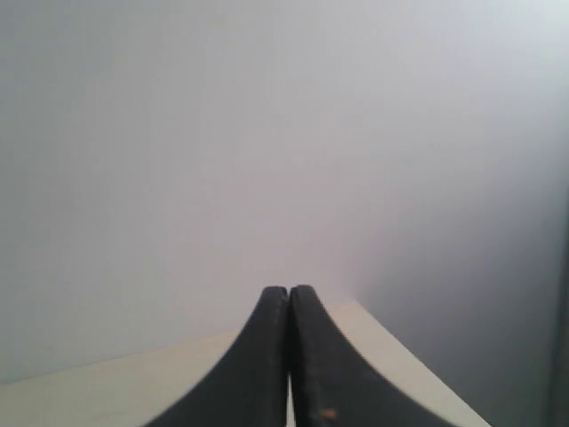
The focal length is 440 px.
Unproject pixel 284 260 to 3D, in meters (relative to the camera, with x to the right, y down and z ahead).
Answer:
(0.002, 0.118, 0.812)

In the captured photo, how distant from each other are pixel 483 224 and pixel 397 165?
10.12 inches

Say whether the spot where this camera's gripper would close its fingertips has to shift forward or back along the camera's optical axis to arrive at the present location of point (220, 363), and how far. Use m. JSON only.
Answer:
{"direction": "back", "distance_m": 0.040}

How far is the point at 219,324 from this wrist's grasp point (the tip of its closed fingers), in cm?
72.0

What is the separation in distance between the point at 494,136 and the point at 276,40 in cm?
48.4

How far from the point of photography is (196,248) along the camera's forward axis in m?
0.754

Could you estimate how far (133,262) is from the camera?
72.7 centimetres

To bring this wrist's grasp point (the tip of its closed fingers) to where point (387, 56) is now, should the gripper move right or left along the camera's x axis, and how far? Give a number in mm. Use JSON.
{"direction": "right", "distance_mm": 180}

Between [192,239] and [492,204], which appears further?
[492,204]

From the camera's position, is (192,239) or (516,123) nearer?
(192,239)

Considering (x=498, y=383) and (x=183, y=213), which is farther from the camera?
(x=498, y=383)

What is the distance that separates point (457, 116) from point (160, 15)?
56.0 centimetres

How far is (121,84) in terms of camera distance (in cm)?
65.6

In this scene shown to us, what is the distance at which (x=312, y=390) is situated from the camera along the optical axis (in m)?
0.071

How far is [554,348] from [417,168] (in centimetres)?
65.5

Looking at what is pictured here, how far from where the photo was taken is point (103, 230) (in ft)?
2.296

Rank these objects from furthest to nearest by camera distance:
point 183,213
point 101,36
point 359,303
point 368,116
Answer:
point 359,303 → point 368,116 → point 183,213 → point 101,36

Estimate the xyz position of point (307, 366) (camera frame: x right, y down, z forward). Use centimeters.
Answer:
(0.4, 3.1, 7.9)

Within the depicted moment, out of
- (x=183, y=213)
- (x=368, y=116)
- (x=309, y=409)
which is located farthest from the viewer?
(x=368, y=116)

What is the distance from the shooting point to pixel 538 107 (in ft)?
2.924

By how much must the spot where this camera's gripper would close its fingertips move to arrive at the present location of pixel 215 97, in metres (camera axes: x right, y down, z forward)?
(-0.109, -0.192, 0.581)

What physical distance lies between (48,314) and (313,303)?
731 mm

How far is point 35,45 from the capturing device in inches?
24.12

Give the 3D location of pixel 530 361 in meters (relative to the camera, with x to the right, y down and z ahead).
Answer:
(0.609, 0.406, 1.089)

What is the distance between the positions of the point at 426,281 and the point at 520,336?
0.334 m

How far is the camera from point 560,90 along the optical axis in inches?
35.27

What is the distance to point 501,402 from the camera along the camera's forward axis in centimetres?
109.3
